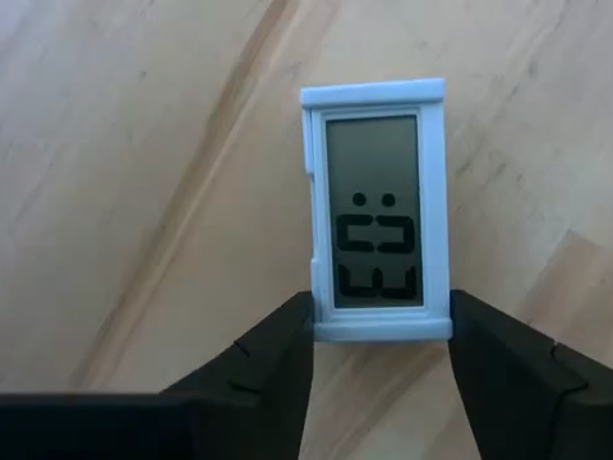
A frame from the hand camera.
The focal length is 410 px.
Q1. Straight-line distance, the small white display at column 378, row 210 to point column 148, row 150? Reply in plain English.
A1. I'd say 0.063 m.

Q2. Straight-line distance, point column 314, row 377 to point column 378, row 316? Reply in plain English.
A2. I'd say 0.033 m.

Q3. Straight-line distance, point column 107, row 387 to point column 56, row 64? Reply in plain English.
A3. I'd say 0.088 m.

